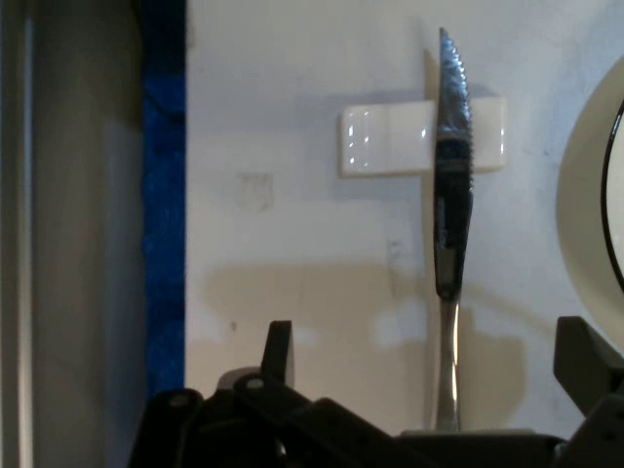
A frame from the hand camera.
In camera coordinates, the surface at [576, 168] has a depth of 270 millimeters.
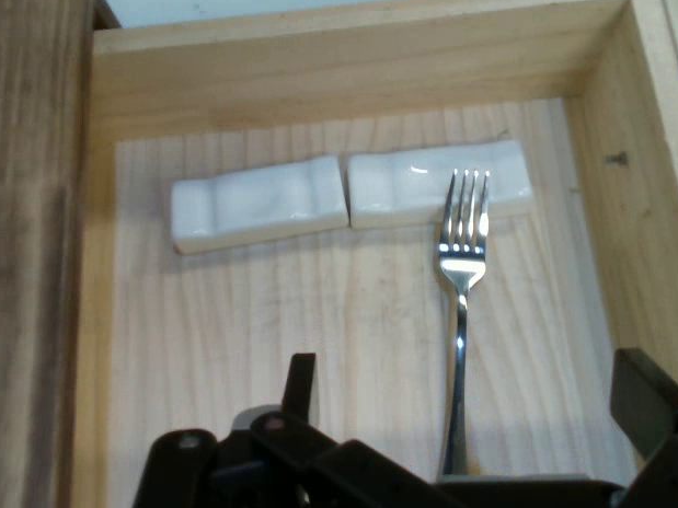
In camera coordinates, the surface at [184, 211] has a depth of 395 millimeters.
